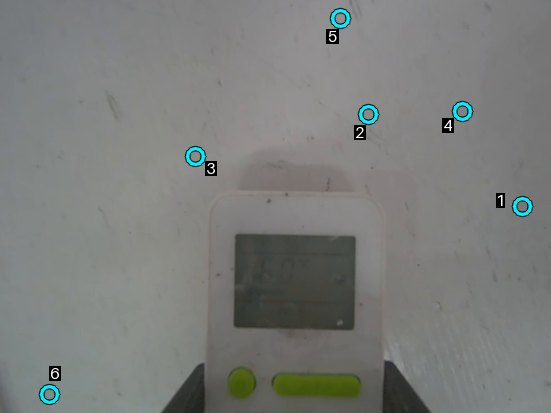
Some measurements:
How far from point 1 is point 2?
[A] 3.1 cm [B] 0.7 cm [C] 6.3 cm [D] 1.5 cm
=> [C] 6.3 cm
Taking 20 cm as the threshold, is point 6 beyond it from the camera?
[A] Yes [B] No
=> [B] No
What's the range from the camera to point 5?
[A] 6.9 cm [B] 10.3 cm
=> [B] 10.3 cm
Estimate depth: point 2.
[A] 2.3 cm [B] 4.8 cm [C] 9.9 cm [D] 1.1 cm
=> [C] 9.9 cm
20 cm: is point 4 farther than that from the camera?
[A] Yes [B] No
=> [B] No
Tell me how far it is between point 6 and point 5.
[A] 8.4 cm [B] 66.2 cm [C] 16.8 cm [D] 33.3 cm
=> [C] 16.8 cm
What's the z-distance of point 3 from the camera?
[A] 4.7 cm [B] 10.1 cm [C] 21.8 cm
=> [B] 10.1 cm
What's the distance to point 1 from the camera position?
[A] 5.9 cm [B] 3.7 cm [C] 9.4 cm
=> [C] 9.4 cm
